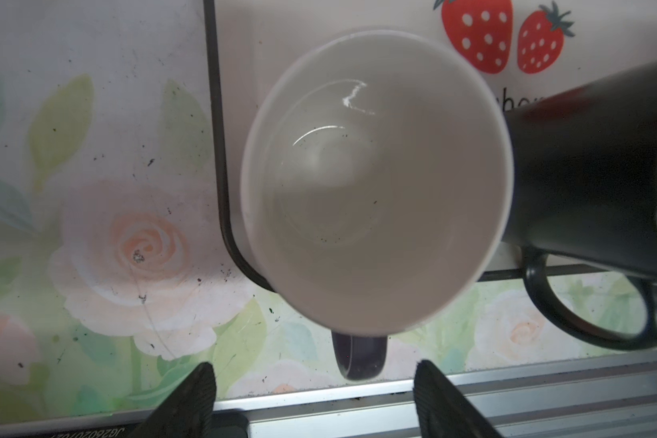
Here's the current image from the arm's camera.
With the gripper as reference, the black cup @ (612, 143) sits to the right.
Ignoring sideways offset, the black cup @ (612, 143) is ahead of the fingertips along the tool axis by 1.3 in.
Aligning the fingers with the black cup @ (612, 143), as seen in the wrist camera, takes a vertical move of 2.7 in up.
